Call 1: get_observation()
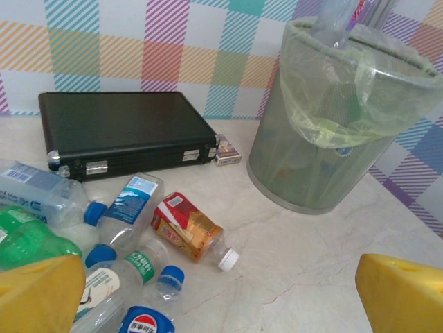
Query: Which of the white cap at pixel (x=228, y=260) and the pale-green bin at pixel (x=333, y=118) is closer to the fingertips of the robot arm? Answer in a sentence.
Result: Pretty sure it's the white cap.
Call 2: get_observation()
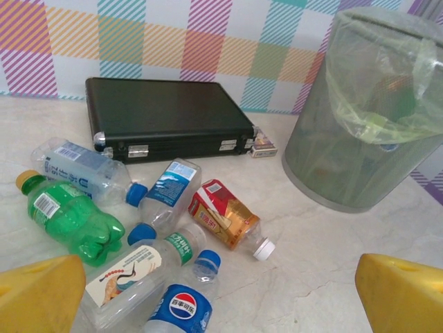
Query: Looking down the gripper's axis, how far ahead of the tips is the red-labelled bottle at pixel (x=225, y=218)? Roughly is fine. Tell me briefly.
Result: 0.23 m or so.
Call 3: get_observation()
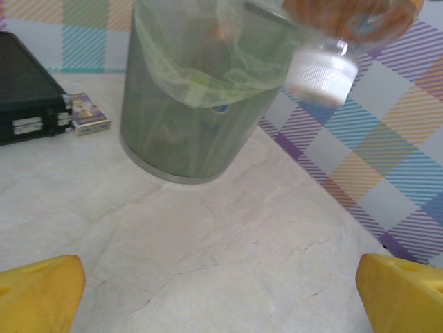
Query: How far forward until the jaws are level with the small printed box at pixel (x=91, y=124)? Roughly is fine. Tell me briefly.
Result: 0.36 m ahead.
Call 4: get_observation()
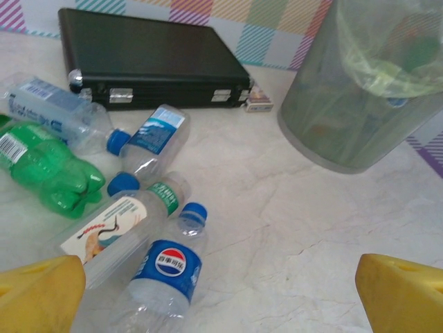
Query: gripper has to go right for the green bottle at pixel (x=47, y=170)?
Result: no
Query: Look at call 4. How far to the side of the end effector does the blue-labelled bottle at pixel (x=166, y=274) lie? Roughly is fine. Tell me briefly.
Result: Best guess: 0.04 m left.
